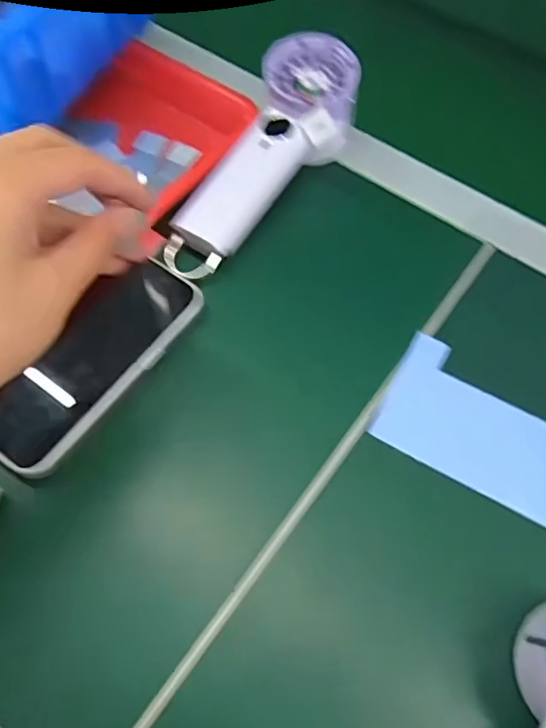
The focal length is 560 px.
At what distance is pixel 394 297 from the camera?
40.9 centimetres

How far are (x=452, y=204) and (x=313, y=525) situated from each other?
0.856ft

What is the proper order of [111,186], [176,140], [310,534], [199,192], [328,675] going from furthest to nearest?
1. [176,140]
2. [199,192]
3. [310,534]
4. [328,675]
5. [111,186]

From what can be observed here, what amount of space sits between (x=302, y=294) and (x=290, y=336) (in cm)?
3.1

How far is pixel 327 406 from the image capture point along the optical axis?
40.9 cm

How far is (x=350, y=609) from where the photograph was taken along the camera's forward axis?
1.012ft

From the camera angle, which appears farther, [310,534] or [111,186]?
[310,534]

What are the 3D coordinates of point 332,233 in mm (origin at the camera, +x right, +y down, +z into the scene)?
(43, -95, 404)

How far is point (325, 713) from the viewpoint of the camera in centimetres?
28.5

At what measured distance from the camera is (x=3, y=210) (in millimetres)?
207

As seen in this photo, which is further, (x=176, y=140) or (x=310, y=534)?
(x=176, y=140)

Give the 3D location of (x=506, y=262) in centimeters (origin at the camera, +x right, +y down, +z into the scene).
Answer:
(15.9, -6.9, 37.9)

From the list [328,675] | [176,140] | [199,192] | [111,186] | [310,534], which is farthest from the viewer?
[176,140]

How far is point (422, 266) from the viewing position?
0.404m

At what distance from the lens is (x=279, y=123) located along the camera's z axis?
38.2 centimetres

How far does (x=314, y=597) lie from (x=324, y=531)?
3.6 cm

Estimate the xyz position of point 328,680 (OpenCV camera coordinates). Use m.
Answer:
(0.029, 0.167, 0.294)

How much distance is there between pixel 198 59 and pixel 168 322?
238mm

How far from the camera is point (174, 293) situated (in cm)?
34.5

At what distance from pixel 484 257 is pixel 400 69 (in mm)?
454

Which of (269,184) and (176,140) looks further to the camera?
(176,140)

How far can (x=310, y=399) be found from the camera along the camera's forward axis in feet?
1.331

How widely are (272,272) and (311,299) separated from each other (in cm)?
3.4
